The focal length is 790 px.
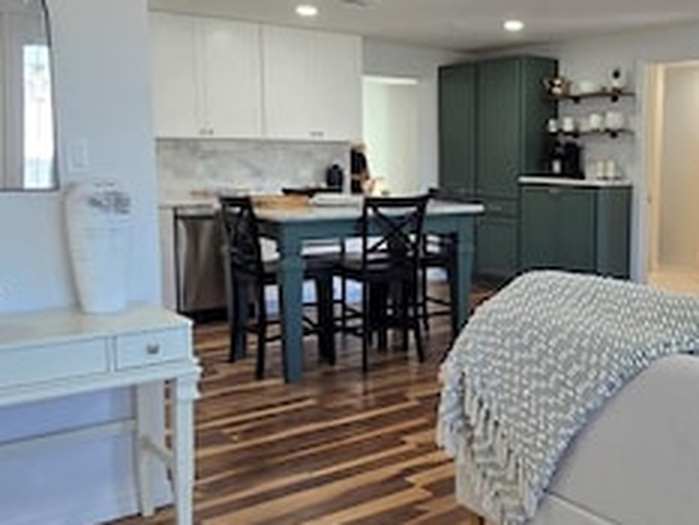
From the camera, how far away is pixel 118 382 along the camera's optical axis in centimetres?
253

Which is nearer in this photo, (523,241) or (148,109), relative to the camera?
(148,109)

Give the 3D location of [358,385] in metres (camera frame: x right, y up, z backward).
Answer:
(0.09, -0.68, -4.44)

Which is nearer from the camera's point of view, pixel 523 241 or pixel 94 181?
pixel 94 181

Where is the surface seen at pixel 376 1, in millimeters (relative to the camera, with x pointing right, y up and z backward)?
(224, 1730, -5348)

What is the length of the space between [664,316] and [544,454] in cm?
51

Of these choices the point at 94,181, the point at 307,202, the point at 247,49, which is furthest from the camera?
the point at 247,49

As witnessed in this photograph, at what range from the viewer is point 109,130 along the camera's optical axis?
2909mm

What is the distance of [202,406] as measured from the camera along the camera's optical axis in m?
4.19

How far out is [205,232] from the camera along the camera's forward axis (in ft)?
20.0

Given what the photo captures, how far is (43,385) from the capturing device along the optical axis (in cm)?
245

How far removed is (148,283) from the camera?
2.99 metres

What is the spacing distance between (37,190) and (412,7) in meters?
3.40

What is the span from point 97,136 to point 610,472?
200cm

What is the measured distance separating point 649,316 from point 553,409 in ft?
1.20

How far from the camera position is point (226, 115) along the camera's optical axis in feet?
21.1

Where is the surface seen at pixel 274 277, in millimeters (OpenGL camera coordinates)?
(-373, -87, -4709)

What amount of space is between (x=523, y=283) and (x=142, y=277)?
136cm

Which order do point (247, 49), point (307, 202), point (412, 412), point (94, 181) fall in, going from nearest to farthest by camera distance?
1. point (94, 181)
2. point (412, 412)
3. point (307, 202)
4. point (247, 49)

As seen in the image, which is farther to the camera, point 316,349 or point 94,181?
point 316,349

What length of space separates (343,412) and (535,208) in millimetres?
3448

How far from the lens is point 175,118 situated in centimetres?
626

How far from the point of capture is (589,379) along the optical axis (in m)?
1.93
